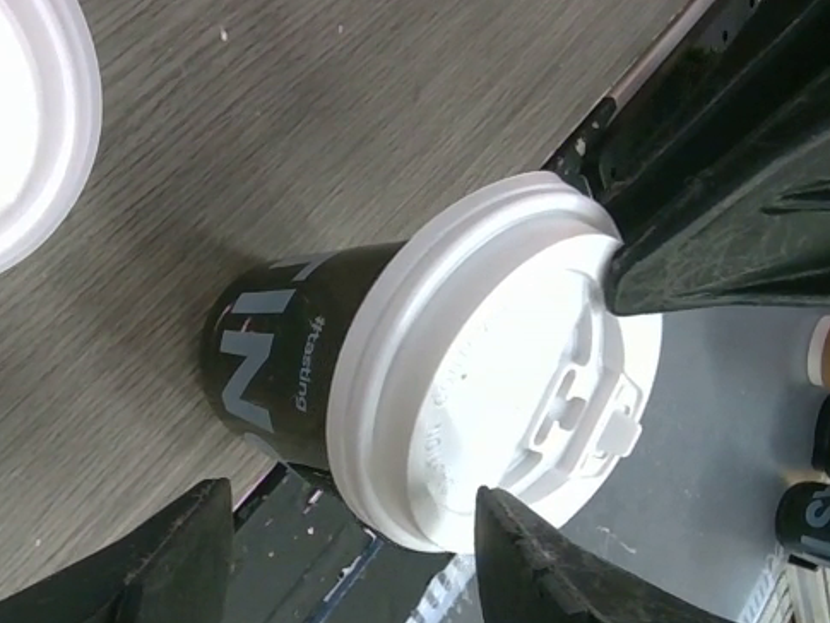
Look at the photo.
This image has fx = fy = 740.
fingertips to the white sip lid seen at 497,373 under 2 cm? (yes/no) No.
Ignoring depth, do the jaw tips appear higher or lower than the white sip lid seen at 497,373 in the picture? Lower.
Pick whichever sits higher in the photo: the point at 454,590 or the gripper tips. The gripper tips.
